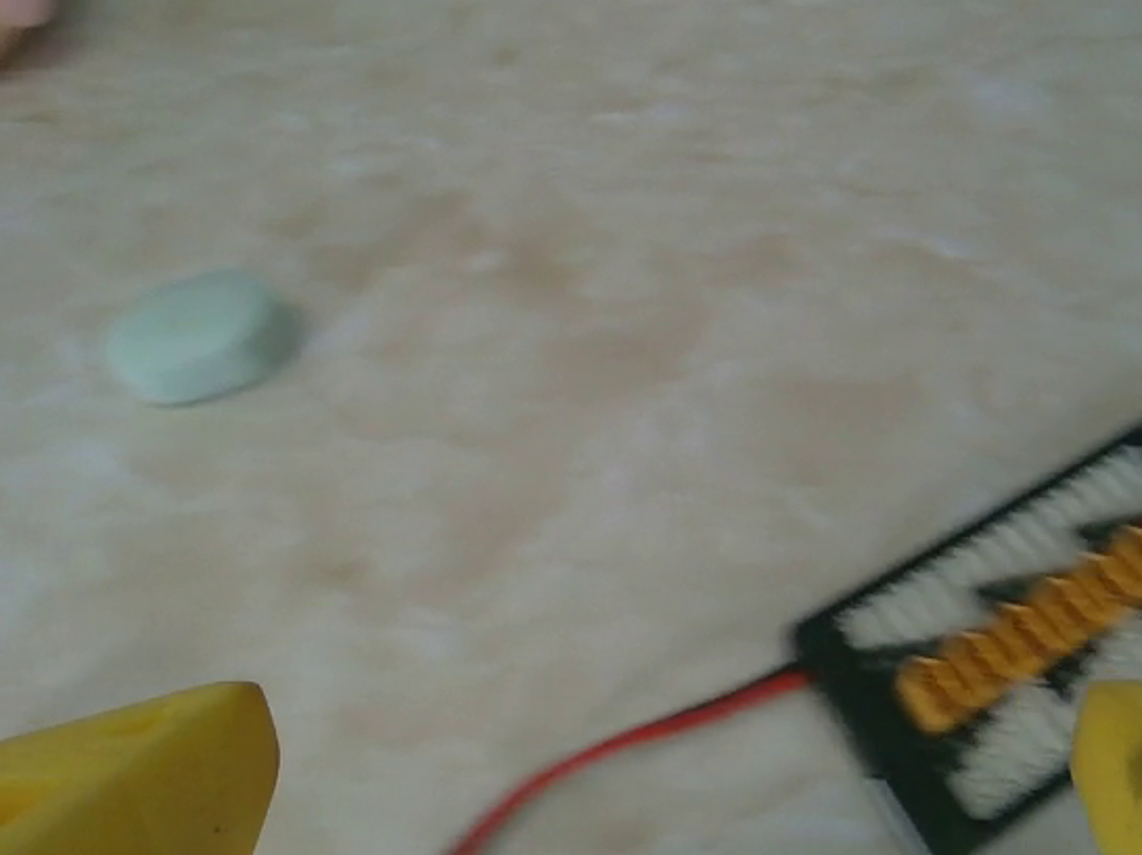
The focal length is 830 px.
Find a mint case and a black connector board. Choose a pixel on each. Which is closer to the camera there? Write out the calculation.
Mint case: pixel (199, 337), depth ≈ 27.8 cm
Black connector board: pixel (1067, 626), depth ≈ 21.0 cm
Compare the depths: 21.0 < 27.8
Answer: black connector board
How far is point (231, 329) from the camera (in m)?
0.279
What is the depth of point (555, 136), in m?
0.358
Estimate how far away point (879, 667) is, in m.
0.211
